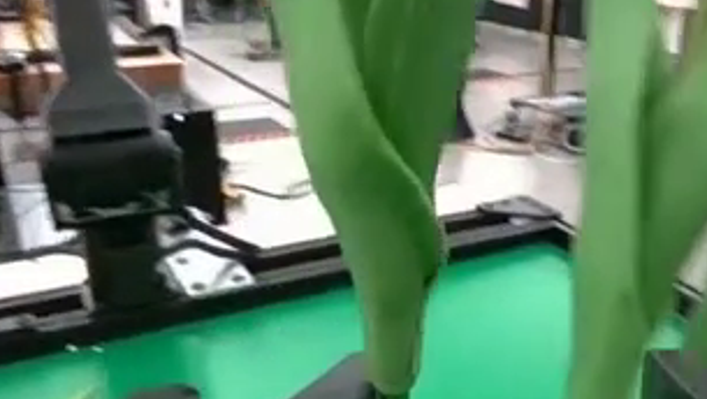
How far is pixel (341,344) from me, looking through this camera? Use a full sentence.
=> The z-distance from the camera to pixel (341,344) is 20.6 in.
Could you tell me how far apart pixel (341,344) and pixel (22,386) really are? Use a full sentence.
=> Measured point to point, pixel (341,344) and pixel (22,386) are 8.0 in apart.
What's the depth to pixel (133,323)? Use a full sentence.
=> The distance from the camera to pixel (133,323) is 21.3 in.
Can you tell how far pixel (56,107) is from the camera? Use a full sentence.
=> The z-distance from the camera to pixel (56,107) is 20.3 in.
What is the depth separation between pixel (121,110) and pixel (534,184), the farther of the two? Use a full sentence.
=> The depth of pixel (534,184) minus the depth of pixel (121,110) comes out to 110.7 in.
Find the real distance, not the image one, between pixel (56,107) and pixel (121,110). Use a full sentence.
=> The estimated distance from pixel (121,110) to pixel (56,107) is 1.5 in.
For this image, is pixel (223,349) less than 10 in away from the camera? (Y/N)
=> N.
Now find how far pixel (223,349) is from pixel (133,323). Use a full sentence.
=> A string stretched from pixel (133,323) to pixel (223,349) would measure 2.7 in.
